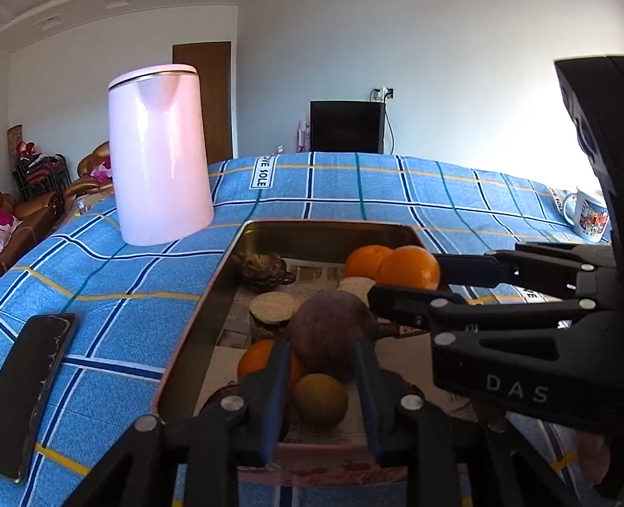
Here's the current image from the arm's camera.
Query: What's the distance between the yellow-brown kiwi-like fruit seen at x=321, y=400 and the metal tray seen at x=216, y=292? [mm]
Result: 97 millimetres
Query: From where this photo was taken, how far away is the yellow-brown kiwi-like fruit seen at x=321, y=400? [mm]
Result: 112 millimetres
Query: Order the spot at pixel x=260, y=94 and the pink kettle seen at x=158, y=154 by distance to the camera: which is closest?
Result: the pink kettle seen at x=158, y=154
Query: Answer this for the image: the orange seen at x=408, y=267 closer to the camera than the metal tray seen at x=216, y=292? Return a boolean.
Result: true
